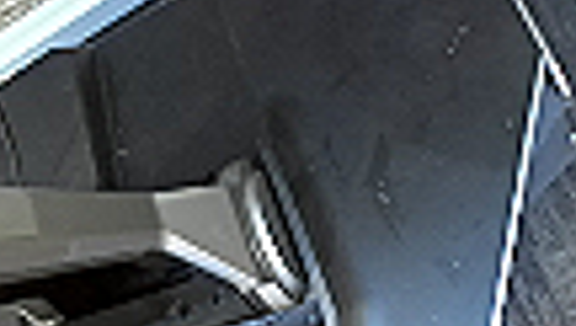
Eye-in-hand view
far object pixel [253, 34] vs pixel [274, 189]:
Pixel [253, 34]
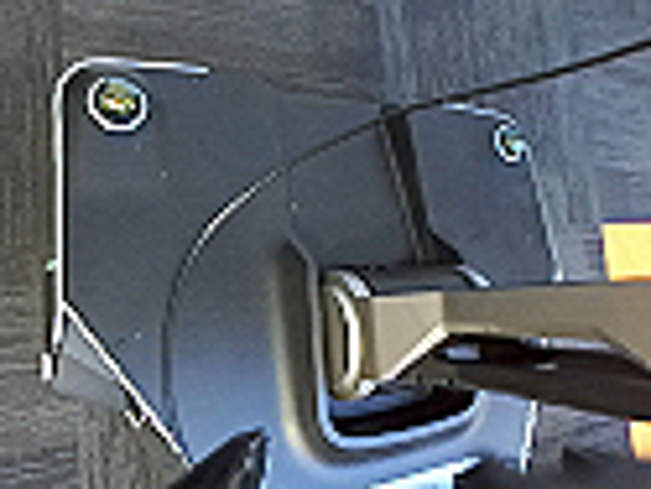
far object pixel [419, 465] vs pixel [382, 189]:
Pixel [382, 189]
